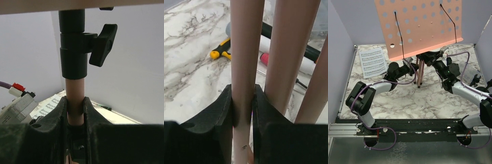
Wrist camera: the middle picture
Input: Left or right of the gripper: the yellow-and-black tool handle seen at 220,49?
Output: left
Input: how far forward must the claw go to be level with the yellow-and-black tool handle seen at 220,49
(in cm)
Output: 22.1 cm
